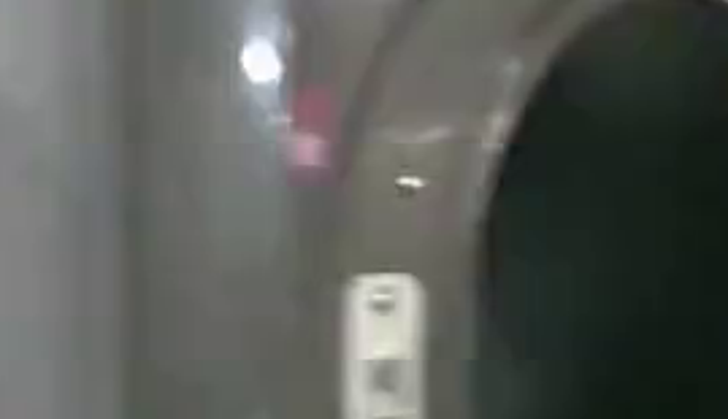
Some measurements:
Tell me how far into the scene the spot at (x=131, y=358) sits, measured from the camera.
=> About 332mm.
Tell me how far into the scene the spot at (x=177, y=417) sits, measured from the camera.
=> About 328mm.
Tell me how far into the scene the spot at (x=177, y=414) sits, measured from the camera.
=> About 328mm.
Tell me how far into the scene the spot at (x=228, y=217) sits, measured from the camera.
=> About 330mm.
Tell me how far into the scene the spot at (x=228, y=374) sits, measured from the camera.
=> About 327mm.
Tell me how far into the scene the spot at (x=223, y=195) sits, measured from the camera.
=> About 330mm.
